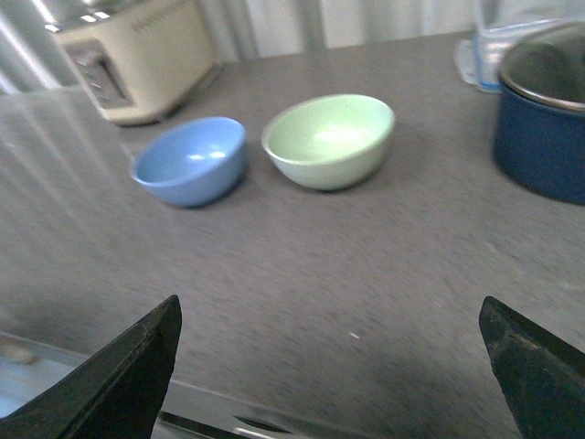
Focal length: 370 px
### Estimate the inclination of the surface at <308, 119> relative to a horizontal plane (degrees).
72 deg

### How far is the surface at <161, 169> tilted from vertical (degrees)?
30 deg

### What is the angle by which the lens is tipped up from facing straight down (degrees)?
50 deg

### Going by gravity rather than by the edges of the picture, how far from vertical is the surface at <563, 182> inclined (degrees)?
5 deg

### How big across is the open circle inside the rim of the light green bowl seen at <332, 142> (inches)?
4.9 inches

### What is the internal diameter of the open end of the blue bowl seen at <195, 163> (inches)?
5.0 inches

